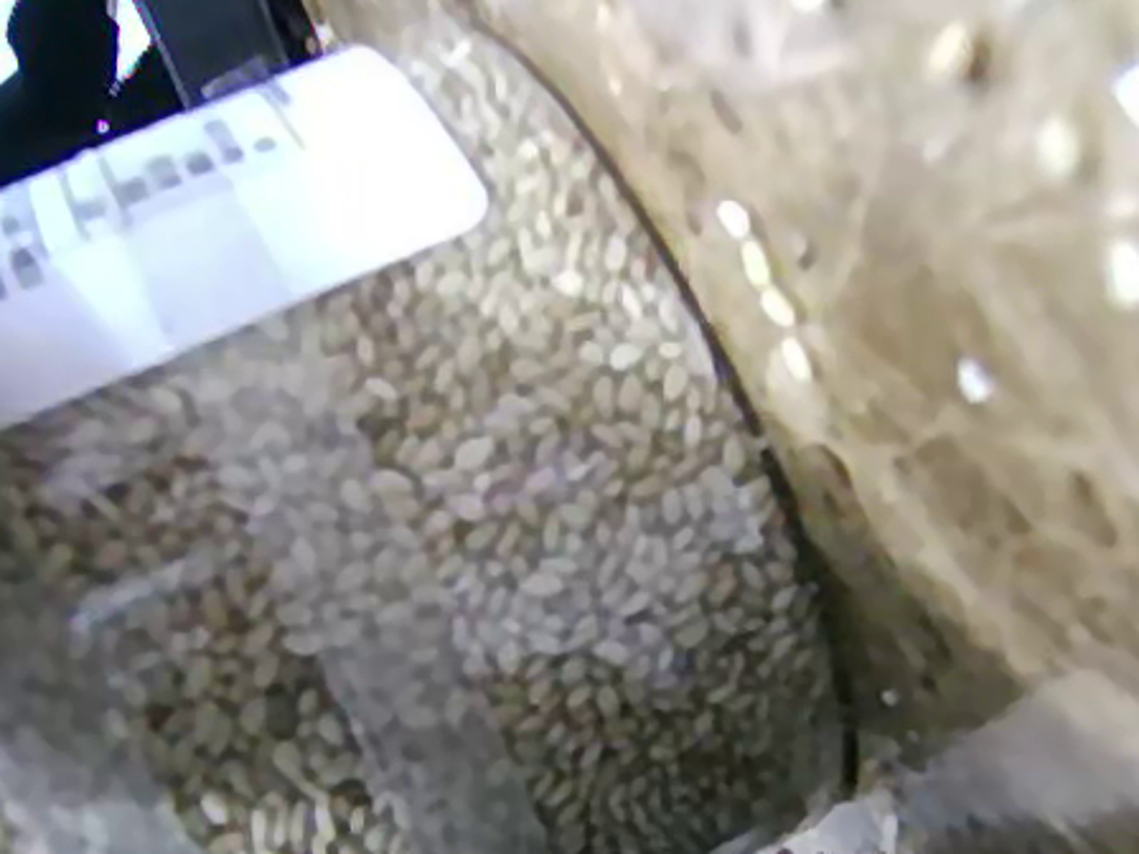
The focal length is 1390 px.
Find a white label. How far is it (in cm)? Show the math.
Location: (286, 189)
Opposite edges: (116, 144), (199, 346)
Apparent span = √((199 - 116)² + (346 - 144)²) = 218 px
Physical span ≈ 1.5 cm
Distance from the camera = focal length × physical span / apparent span = 1390 × 1.5 / 218 = 9.6 cm
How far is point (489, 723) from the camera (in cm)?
9.4
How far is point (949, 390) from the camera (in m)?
0.072
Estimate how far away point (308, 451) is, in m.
0.092
